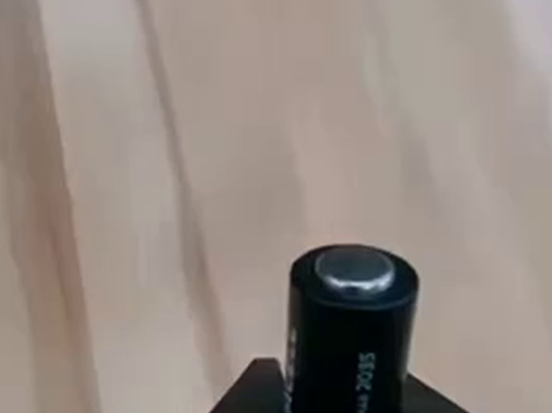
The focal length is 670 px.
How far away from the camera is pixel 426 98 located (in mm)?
324

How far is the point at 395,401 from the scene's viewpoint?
0.082 metres

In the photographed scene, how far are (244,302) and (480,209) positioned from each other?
0.120 m

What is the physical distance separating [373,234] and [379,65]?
0.090m

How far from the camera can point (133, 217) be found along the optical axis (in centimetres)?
25.9

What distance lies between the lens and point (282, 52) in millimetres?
314

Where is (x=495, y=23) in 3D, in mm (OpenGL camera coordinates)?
(114, 94, -358)

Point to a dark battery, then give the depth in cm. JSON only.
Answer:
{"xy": [344, 370], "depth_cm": 7.6}

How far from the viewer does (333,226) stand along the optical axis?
28.0cm

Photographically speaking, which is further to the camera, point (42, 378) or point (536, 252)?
point (536, 252)

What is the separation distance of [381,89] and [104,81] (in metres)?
0.126

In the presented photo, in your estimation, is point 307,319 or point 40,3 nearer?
point 307,319

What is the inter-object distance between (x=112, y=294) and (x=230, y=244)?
5.0cm

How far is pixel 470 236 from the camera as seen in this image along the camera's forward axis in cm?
29.5

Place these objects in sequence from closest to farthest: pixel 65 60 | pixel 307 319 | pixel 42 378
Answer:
pixel 307 319
pixel 42 378
pixel 65 60

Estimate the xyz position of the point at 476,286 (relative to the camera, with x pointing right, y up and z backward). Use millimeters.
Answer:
(85, -34, -284)

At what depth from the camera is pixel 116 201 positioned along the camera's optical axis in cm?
26.0

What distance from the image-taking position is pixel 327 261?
3.16 inches
